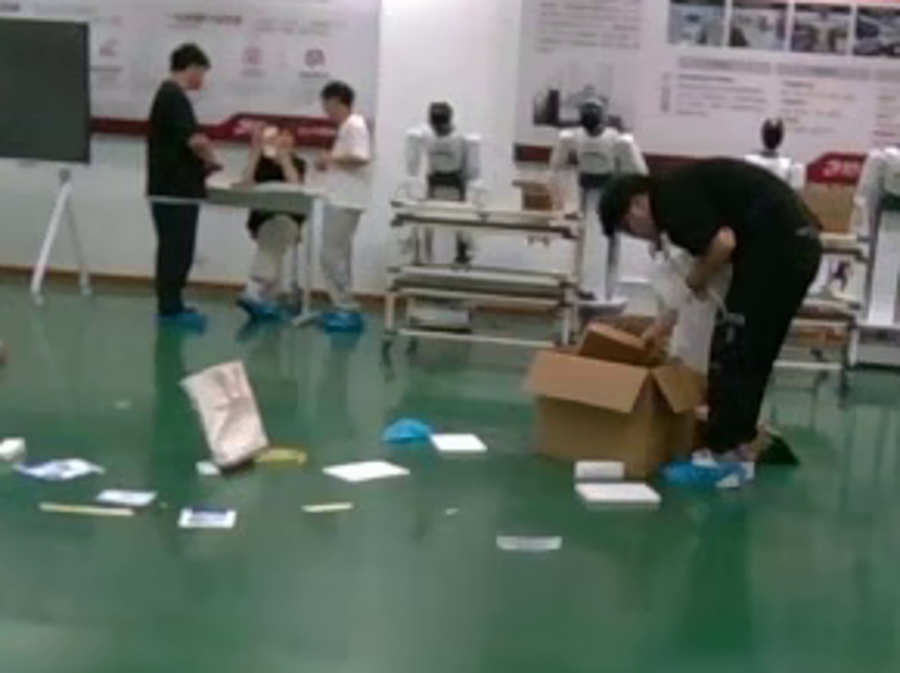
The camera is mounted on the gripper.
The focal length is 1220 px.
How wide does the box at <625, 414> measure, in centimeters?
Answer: 62.9 cm
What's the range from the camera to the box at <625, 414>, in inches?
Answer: 171.7 in
